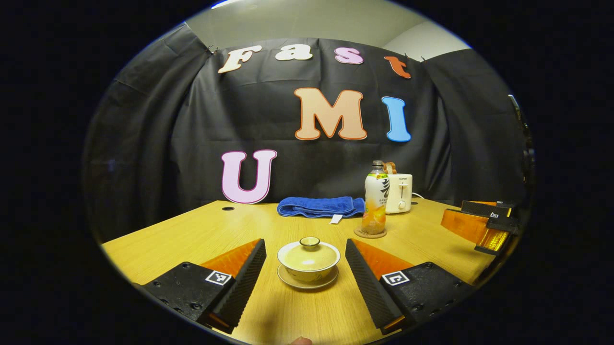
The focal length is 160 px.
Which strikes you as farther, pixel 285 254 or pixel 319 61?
pixel 319 61

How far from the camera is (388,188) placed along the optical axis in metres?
0.338

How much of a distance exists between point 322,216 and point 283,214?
14.4 cm

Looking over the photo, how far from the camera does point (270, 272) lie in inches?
7.95

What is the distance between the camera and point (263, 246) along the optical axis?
0.132m

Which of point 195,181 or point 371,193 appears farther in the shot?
point 195,181

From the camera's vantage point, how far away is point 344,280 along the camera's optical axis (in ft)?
0.592

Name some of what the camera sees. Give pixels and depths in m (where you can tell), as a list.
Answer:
- water bottle [375,199]
- folded blue towel [320,206]: 0.579 m
- cream teacup [308,261]: 0.165 m
- round coaster [370,234]: 0.352 m

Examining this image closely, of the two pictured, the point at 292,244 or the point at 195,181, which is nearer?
the point at 292,244

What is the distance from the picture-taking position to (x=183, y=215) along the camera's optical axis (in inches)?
16.17

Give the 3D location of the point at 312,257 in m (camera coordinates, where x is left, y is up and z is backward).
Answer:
(-0.006, -0.120, -0.171)

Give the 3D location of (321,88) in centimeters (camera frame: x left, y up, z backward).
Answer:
(-7.6, 53.5, -71.2)

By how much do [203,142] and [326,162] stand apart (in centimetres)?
72.9

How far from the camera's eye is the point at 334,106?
70.7 cm

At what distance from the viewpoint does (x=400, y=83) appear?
0.704 metres

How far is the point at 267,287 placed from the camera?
0.531 feet

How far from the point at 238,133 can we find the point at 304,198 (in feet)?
1.799

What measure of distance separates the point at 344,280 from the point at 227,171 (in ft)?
2.623
